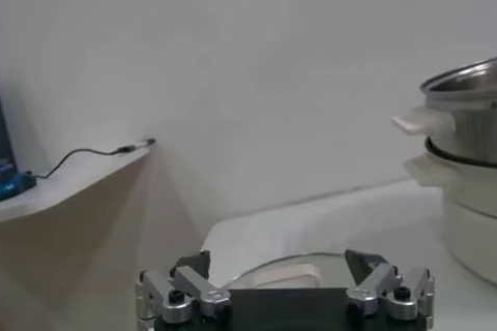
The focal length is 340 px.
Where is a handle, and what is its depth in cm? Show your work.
Location: (421, 121)
Opposite edges: (391, 121), (454, 121)
Size in the image = 454 - 391 = 63 px
True size: about 7.1 cm
Distance = focal length * true size / size in the image = 340 * 7.1 / 63 = 38.3 cm
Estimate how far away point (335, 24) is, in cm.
65.8
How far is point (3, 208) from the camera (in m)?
0.463
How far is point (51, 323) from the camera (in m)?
0.969
